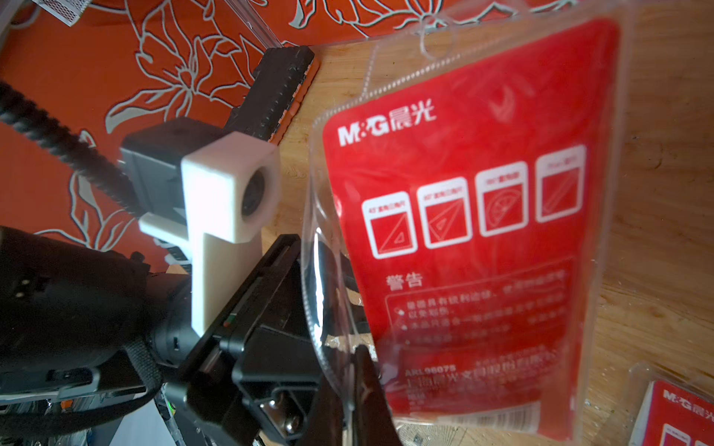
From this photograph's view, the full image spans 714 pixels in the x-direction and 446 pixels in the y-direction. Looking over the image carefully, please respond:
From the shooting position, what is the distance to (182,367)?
4.42 inches

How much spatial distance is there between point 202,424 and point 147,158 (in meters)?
0.11

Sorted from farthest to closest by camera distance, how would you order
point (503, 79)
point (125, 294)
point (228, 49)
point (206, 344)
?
point (228, 49), point (125, 294), point (206, 344), point (503, 79)

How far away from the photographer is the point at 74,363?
137 millimetres

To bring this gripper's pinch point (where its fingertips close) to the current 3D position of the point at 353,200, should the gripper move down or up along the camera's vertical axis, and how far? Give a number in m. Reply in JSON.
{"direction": "up", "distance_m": 0.056}

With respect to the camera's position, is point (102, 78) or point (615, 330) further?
point (102, 78)

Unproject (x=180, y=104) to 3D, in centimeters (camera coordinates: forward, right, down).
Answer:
(65.8, -44.3, -27.7)

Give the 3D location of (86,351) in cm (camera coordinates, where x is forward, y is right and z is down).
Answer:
(13.7, -14.4, 6.9)

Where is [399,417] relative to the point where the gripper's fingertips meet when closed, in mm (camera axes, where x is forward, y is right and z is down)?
(3, 19, 23)

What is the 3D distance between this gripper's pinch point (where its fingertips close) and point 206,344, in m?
0.07

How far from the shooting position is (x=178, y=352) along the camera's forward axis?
0.15m

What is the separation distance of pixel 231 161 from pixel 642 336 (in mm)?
352

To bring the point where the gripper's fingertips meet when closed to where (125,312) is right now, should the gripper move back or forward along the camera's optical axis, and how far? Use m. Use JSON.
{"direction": "forward", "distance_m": 0.053}

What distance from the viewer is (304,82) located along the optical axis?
603 mm

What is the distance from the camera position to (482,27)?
0.42m

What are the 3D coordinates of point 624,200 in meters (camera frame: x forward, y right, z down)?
(0.257, 0.284, -0.016)

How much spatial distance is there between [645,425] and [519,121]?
0.968ft

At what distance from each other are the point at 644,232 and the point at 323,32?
705mm

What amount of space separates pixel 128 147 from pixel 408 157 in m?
0.12

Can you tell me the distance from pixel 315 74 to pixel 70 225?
647 millimetres

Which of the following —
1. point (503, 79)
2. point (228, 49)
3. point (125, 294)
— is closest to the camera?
point (503, 79)

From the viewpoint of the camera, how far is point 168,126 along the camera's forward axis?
4.69 inches

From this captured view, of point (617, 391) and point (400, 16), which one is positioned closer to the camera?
point (617, 391)

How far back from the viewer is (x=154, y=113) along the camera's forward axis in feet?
2.05

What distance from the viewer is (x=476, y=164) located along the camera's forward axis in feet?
0.22

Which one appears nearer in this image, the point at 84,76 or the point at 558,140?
the point at 558,140

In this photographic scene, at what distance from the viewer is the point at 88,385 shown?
149 mm
